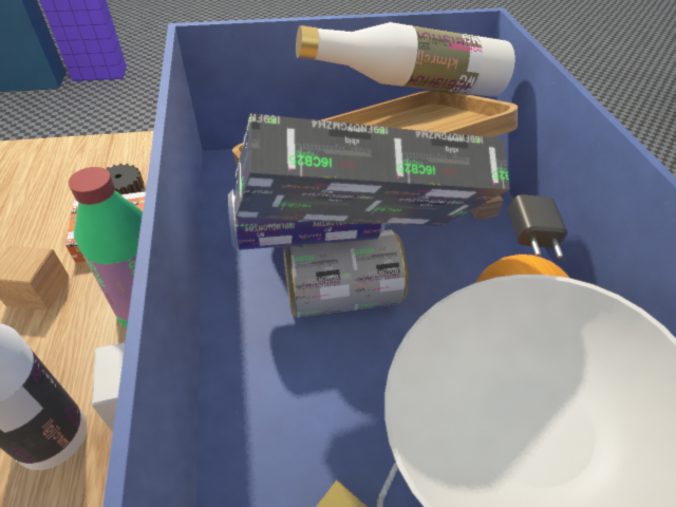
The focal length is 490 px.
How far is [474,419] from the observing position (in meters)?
0.341

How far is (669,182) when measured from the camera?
375 millimetres

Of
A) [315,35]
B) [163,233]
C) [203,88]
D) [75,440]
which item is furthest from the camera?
[203,88]

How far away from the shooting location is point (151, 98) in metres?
2.061

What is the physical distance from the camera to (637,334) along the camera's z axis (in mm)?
308

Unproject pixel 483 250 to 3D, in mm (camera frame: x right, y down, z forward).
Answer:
(164, -3, 550)

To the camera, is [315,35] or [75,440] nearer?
[75,440]

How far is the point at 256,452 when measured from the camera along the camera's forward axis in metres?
0.393

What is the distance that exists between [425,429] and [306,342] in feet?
0.541

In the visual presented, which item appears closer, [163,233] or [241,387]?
[163,233]

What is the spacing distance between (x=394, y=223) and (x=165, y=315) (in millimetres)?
189

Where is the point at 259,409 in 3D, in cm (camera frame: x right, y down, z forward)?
(-6.7, 13.3, 41.8)

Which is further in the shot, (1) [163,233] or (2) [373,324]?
(2) [373,324]

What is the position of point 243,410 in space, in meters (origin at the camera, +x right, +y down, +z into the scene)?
(-0.081, 0.134, 0.417)

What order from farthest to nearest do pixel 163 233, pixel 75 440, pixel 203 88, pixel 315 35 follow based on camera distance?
pixel 203 88
pixel 315 35
pixel 75 440
pixel 163 233

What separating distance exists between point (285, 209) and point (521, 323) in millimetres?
190

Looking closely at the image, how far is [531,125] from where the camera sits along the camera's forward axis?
0.554 meters

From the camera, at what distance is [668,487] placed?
0.263 metres

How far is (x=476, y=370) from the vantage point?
35.9cm

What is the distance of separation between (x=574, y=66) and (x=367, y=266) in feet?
7.865

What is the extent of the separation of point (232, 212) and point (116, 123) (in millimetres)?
1789

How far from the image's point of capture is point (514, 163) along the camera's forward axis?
600 millimetres

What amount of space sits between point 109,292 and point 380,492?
0.283 metres
